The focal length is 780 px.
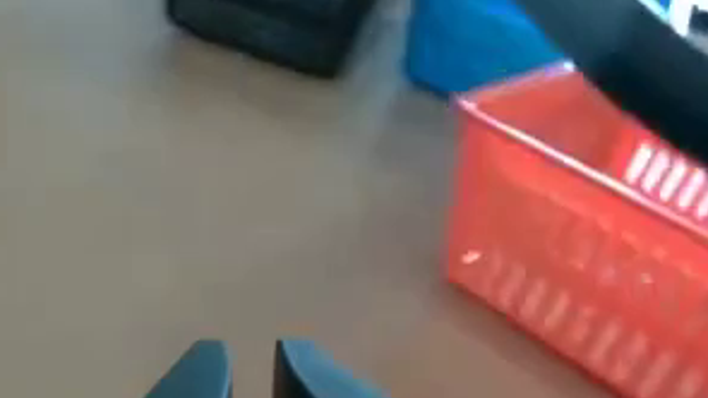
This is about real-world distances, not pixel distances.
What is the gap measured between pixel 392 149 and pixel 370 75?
8.2 cm

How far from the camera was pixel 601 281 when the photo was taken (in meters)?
0.218

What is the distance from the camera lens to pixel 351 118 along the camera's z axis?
14.02 inches

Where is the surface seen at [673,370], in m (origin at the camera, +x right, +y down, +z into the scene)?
(0.080, 0.044, 0.216)

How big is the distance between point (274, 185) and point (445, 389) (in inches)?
4.05

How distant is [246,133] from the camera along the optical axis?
1.029 feet

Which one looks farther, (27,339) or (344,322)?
(344,322)

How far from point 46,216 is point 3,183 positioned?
0.022 m

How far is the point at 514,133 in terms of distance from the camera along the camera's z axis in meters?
0.217

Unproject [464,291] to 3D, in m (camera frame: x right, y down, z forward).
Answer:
(0.034, 0.030, 0.260)

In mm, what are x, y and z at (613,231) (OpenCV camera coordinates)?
(62, 9, 210)

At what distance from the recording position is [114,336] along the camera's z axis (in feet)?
0.623

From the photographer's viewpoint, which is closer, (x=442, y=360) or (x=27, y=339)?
(x=27, y=339)

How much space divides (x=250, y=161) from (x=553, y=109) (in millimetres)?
106

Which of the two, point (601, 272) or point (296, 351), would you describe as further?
point (601, 272)

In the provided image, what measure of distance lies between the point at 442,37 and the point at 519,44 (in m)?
0.033

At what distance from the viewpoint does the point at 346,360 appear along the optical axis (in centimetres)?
21.3

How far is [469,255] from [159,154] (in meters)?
0.113

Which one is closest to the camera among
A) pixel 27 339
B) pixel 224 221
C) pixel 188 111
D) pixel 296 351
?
pixel 296 351

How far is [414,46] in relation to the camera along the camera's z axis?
380 millimetres

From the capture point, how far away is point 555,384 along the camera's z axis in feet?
0.764

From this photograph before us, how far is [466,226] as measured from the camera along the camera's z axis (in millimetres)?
242

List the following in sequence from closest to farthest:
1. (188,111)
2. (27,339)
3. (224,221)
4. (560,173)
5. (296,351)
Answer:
(296,351) < (27,339) < (560,173) < (224,221) < (188,111)
